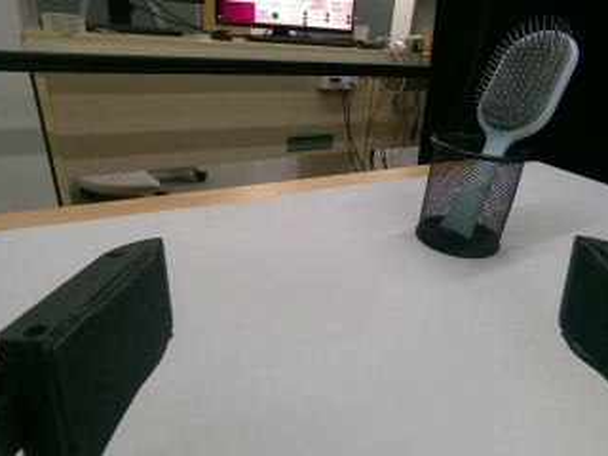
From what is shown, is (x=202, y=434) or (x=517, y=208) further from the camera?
(x=517, y=208)

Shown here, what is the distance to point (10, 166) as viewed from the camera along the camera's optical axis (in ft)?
3.97

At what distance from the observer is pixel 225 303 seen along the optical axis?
0.30 meters

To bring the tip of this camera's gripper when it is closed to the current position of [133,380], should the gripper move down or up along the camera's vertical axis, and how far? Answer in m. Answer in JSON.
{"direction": "down", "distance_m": 0.021}

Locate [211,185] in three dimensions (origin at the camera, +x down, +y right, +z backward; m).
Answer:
(-0.225, -0.483, -2.195)

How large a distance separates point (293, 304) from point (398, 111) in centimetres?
163.5

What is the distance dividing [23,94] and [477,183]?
1.28 meters

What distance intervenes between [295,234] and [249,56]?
3.810 ft

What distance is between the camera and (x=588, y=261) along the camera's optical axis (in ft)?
0.27

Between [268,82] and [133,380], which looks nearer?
[133,380]

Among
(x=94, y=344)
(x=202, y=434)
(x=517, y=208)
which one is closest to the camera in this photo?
(x=94, y=344)

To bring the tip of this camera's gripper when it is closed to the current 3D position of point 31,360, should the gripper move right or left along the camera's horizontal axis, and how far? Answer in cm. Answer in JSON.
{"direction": "left", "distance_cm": 5.1}

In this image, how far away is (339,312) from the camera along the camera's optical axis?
0.969 ft

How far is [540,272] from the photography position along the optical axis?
362 mm

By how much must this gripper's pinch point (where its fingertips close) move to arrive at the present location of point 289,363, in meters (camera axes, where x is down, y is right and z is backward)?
(0.074, -0.022, -0.135)

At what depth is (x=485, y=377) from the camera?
0.802ft

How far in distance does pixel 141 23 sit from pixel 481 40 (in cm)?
141.9

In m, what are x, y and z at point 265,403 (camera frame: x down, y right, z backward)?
(0.094, -0.021, -0.221)

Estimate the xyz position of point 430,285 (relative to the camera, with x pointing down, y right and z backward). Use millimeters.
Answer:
(47, 104, -334)

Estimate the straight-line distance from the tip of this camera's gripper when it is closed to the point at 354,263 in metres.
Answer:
0.25

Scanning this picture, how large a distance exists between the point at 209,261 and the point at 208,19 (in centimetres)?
161.0

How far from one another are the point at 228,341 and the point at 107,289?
202 mm

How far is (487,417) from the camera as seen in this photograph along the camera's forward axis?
218mm

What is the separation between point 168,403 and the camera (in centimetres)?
21.8

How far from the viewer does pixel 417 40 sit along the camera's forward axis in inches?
66.77

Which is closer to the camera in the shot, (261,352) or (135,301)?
(135,301)

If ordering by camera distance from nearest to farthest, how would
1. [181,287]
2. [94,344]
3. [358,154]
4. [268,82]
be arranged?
[94,344] < [181,287] < [268,82] < [358,154]
